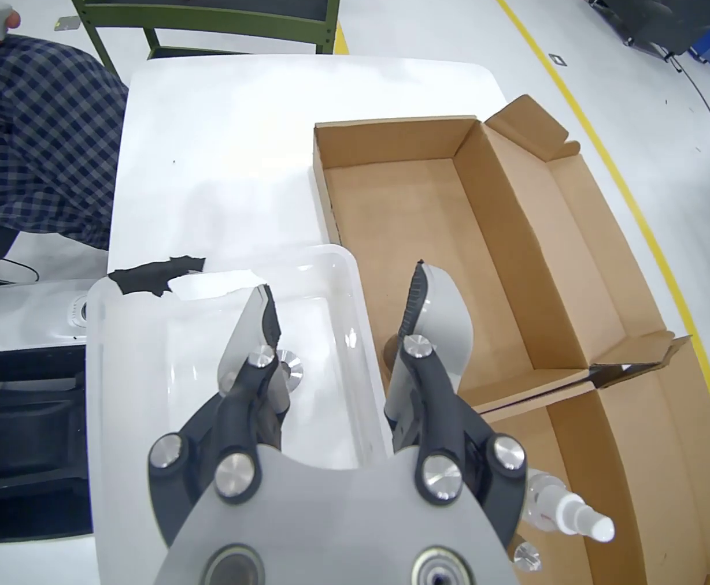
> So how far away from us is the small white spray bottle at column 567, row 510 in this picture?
0.169 m
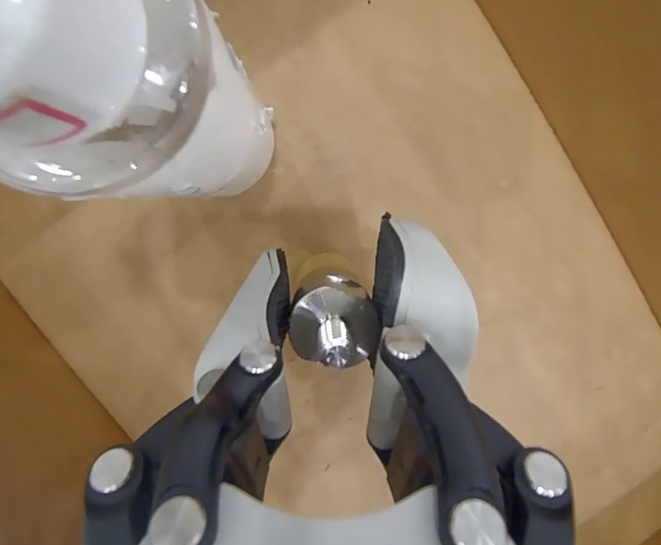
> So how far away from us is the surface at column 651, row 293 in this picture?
0.148 m
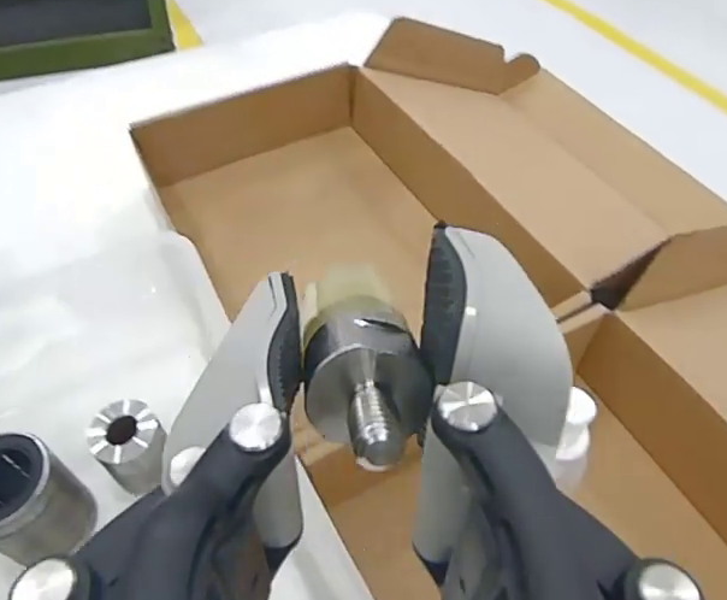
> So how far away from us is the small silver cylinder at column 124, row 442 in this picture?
0.333 m
